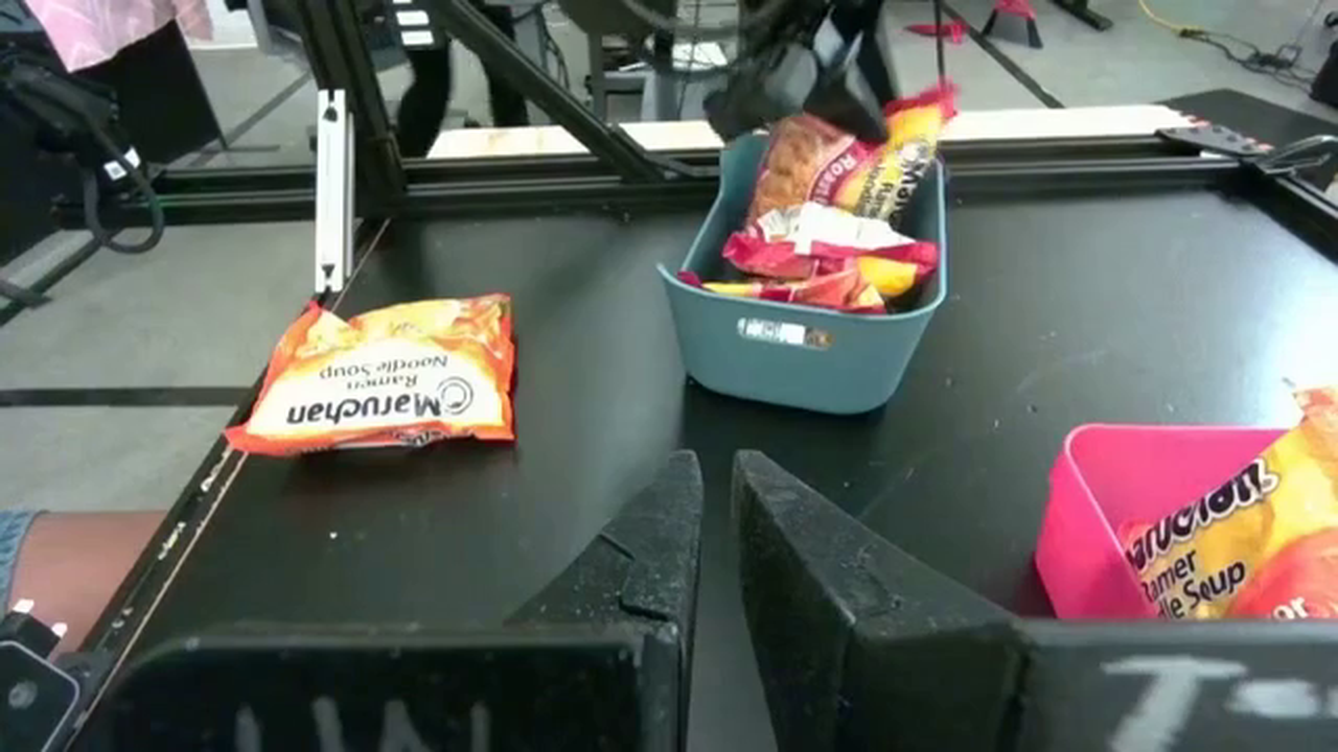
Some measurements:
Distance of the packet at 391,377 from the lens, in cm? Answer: Its depth is about 35.8cm.
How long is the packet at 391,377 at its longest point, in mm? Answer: 127mm.
